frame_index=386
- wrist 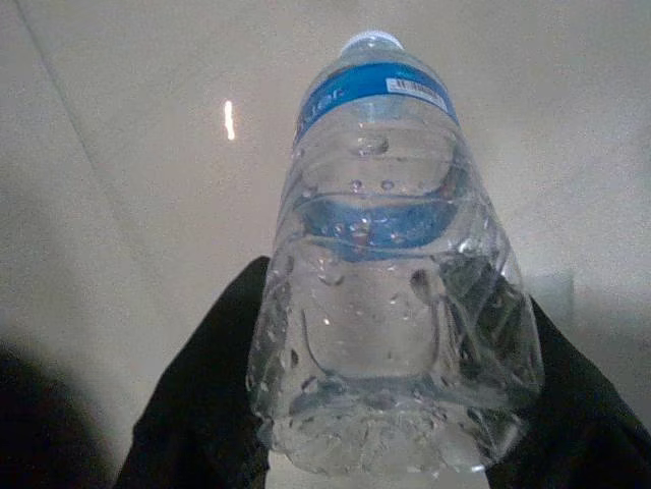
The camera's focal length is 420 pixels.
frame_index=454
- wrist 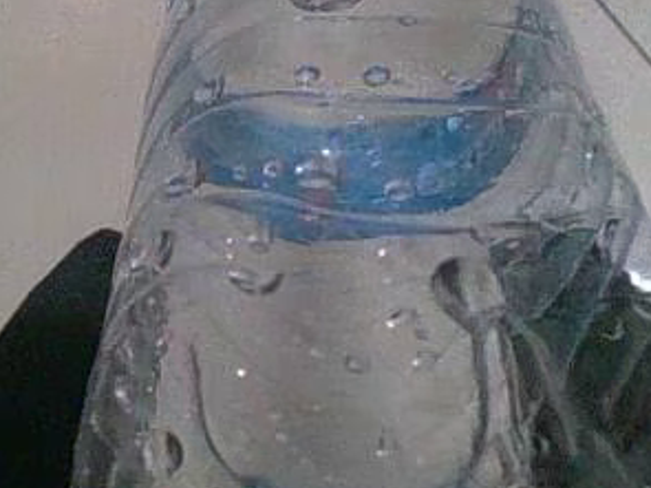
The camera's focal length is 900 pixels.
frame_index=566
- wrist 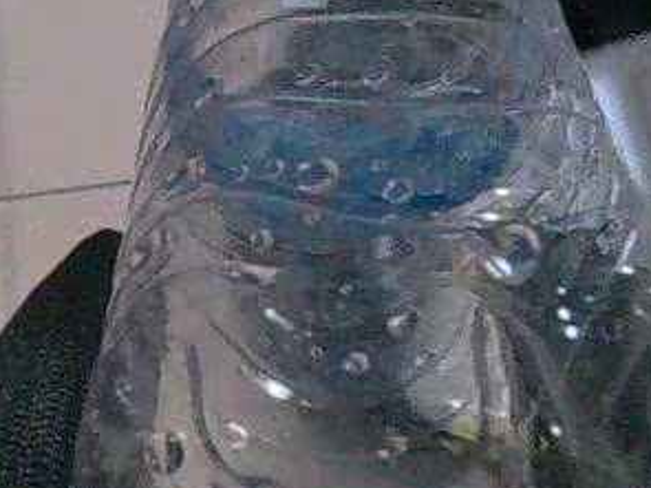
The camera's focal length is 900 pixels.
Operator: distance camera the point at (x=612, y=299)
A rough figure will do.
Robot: The estimated depth of the point at (x=612, y=299) from the camera is 7 cm.
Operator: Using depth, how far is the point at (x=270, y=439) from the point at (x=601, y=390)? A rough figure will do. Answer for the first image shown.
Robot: A string stretched from the point at (x=270, y=439) to the point at (x=601, y=390) would measure 5 cm.
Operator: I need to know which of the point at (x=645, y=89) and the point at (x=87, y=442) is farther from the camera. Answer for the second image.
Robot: Between the point at (x=87, y=442) and the point at (x=645, y=89), the one that lies farther from the camera is the point at (x=645, y=89).
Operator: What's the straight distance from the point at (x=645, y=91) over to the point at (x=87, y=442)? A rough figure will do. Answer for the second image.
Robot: The real-world distance between the point at (x=645, y=91) and the point at (x=87, y=442) is approximately 61 cm.
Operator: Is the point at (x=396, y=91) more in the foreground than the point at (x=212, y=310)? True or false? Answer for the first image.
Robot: False
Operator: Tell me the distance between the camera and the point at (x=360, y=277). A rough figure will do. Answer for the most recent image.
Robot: The point at (x=360, y=277) has a depth from the camera of 7 cm.
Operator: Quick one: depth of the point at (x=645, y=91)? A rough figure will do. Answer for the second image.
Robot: The point at (x=645, y=91) is at a depth of 62 cm.
